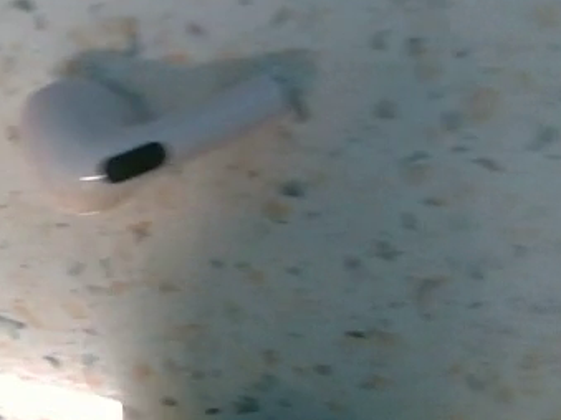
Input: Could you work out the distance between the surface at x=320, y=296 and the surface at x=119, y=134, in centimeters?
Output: 3.4 centimeters
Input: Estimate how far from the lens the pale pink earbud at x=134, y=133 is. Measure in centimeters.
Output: 7.2 centimeters
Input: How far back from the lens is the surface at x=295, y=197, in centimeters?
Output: 8.5 centimeters
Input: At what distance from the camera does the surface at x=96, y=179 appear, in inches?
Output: 2.8 inches
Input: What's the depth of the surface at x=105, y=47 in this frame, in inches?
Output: 3.3 inches
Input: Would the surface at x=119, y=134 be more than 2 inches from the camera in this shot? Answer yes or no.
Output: yes
